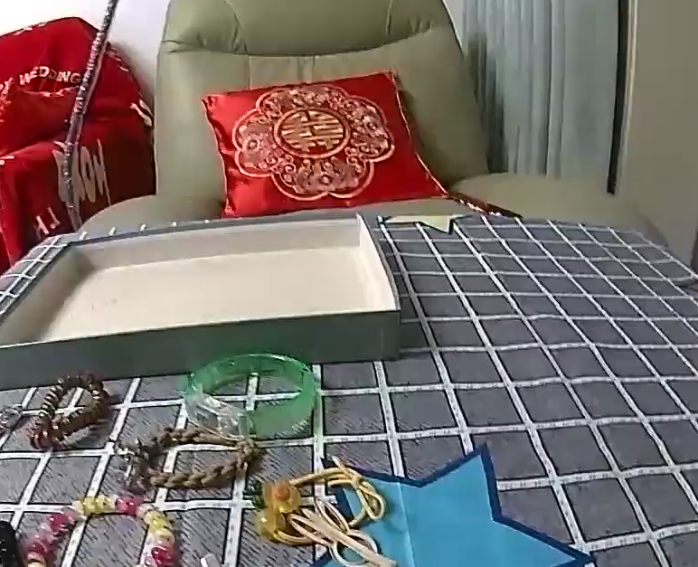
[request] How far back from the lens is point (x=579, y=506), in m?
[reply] 0.236m or so.
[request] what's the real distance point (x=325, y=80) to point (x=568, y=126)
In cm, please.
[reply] Close to 53.9cm.
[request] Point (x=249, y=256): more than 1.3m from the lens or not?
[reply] no
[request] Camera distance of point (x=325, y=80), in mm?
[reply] Point (x=325, y=80) sits about 1229mm away.
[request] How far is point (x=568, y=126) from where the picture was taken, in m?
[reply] 1.112m or so.
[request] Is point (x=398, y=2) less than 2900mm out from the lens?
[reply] yes
